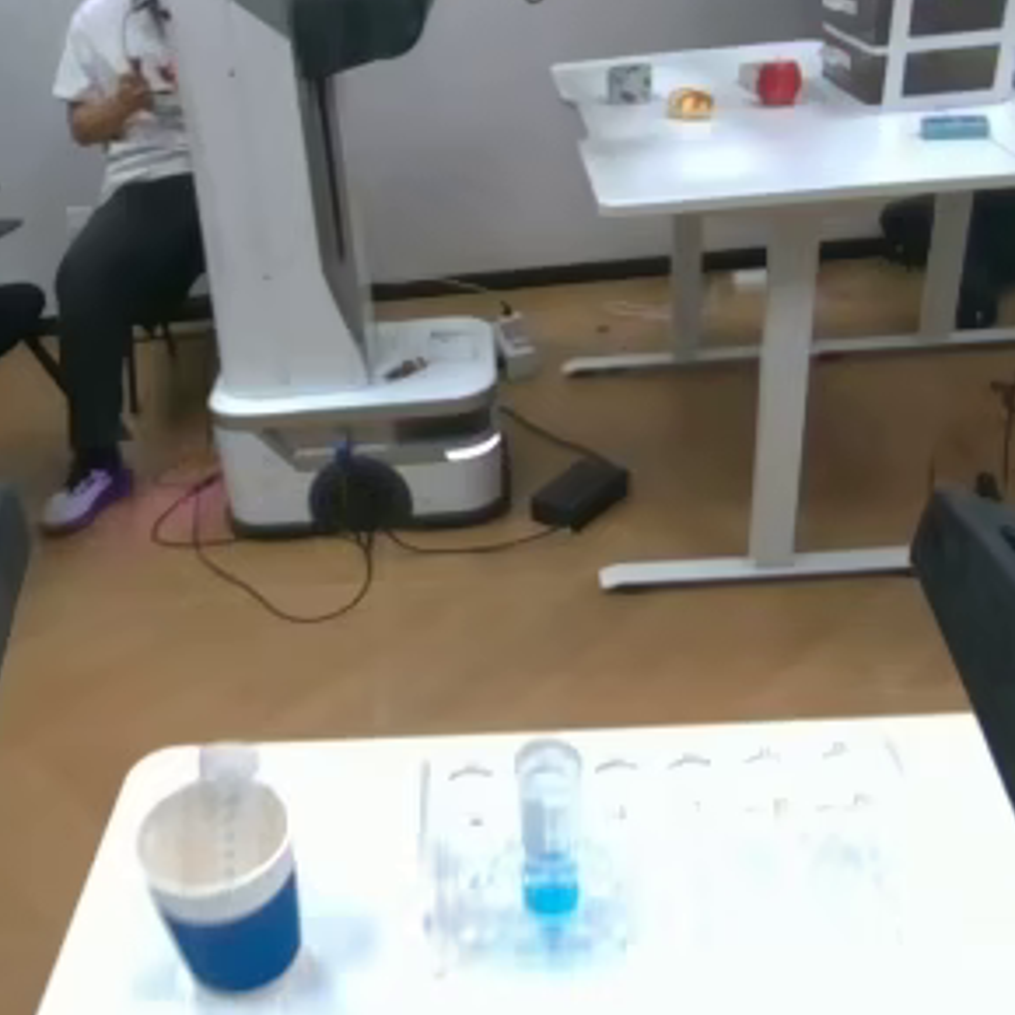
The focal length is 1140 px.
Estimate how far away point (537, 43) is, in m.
3.100
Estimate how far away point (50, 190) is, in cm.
335.0
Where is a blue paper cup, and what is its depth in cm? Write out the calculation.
Location: (211, 834)
Edge pixels: (205, 781), (237, 992)
Size in pixels = √((237 − 205)² + (992 − 781)²) = 213 px
Actual size ≈ 10.4 cm
Depth = focal length × actual size ÷ size in pixels = 1140 × 10.4 ÷ 213 = 55.7 cm
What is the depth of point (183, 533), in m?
2.391
